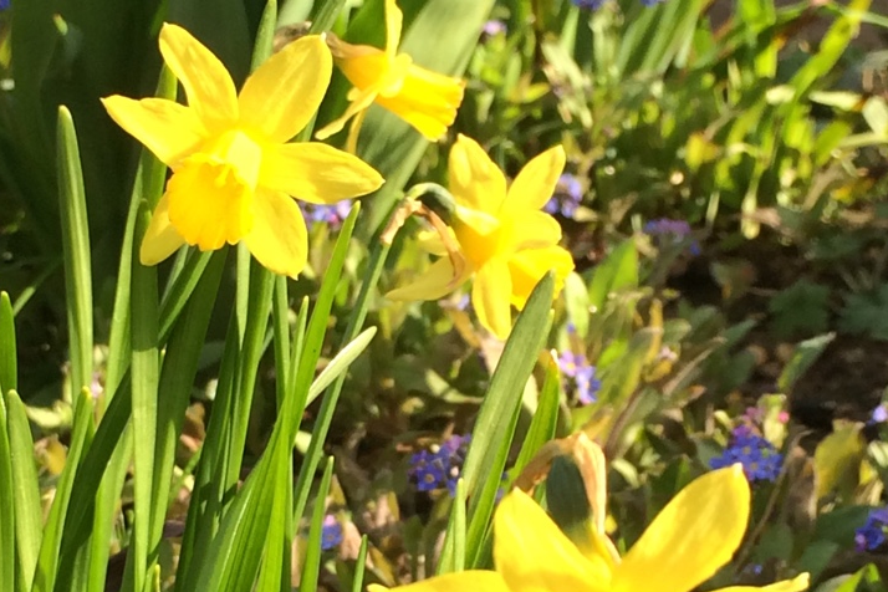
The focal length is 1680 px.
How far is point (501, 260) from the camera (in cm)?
29.5
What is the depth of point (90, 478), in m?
0.270
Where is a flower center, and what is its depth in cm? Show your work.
Pixel: (215, 192)
Edge pixels: (193, 244), (241, 132)
Apparent size = sqrt((241 - 193)**2 + (244 - 132)**2) = 122 px
Real size ~ 1.8 cm
Distance = focal length * real size / apparent size = 1680 * 1.8 / 122 = 24.8 cm
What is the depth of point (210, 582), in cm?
28.0
